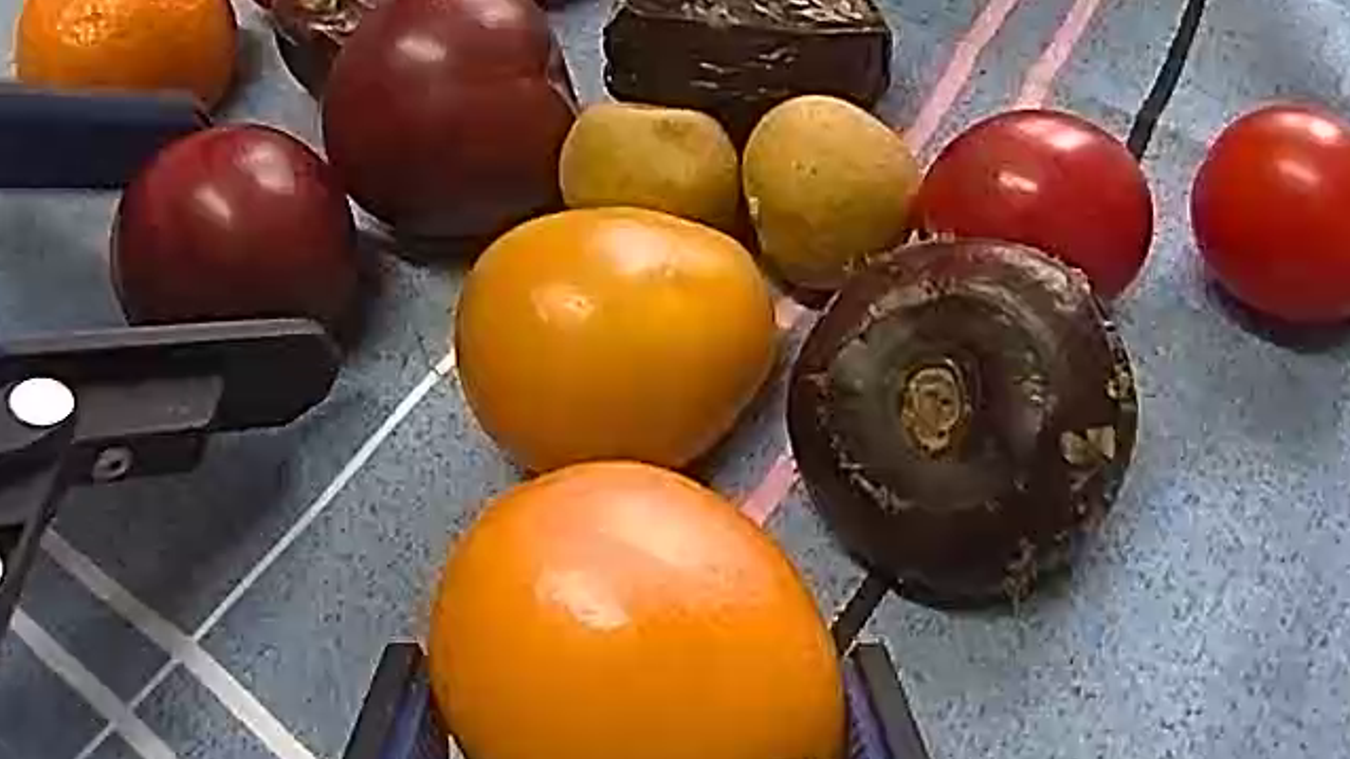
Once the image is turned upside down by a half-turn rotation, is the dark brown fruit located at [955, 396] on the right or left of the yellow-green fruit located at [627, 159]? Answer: left
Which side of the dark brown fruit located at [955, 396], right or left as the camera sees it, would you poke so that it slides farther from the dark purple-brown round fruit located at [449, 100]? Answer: left
